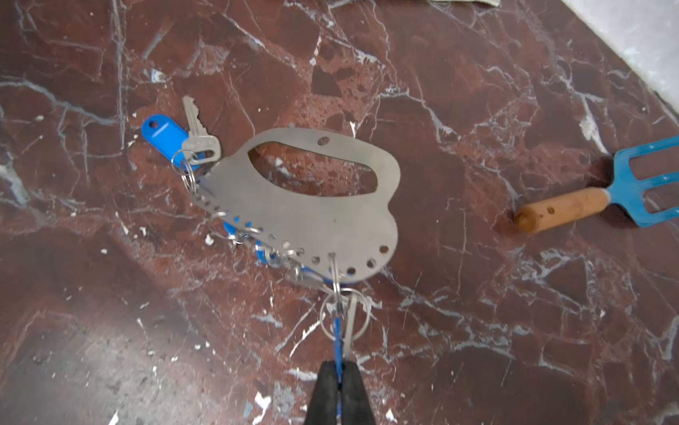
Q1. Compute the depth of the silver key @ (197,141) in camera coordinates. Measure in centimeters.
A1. 19.7 centimeters

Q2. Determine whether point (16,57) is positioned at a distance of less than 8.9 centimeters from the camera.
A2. no

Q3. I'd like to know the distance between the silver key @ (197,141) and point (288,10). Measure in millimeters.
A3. 136 millimeters

